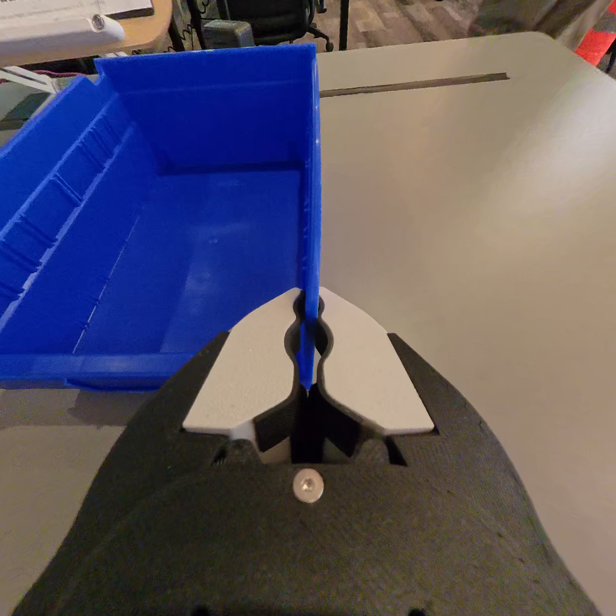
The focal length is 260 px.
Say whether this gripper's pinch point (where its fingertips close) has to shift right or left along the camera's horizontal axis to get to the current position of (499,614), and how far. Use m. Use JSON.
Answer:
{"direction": "right", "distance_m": 0.027}

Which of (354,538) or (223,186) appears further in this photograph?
(223,186)

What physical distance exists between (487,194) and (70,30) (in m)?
0.47

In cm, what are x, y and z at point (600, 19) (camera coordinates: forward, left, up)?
(113.0, -128.0, 126.0)

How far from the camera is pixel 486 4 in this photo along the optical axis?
1208 millimetres

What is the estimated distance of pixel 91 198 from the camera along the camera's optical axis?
22.5 centimetres

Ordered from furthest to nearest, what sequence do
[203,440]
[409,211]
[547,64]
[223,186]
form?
[547,64] → [223,186] → [409,211] → [203,440]

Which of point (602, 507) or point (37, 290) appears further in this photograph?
point (37, 290)

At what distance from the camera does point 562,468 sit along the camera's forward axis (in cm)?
15.3

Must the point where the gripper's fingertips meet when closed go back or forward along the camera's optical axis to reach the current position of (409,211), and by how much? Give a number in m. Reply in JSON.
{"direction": "forward", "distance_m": 0.122}

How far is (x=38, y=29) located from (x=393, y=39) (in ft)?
10.44

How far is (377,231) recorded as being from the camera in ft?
0.84

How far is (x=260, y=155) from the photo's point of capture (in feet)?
1.02

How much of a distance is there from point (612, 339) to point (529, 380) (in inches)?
2.95

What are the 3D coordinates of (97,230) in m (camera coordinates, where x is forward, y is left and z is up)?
(0.230, 0.188, 0.069)

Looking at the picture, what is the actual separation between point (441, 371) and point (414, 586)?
0.17m

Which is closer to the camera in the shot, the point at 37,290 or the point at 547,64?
the point at 37,290

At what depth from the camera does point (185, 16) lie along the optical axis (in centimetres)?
222.6

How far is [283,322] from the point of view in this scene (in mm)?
101

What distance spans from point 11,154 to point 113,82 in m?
0.14

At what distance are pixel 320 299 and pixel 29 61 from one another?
0.46 meters

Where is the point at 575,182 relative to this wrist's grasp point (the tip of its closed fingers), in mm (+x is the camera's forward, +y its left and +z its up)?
(129, -283, 125)

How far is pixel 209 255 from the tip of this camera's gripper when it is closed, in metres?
0.14

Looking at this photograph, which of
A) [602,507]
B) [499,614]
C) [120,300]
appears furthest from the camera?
[120,300]

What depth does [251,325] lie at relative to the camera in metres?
0.10

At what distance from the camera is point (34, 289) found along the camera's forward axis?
18.1 centimetres

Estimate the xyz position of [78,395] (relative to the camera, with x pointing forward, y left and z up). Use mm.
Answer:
(191, 169, -65)
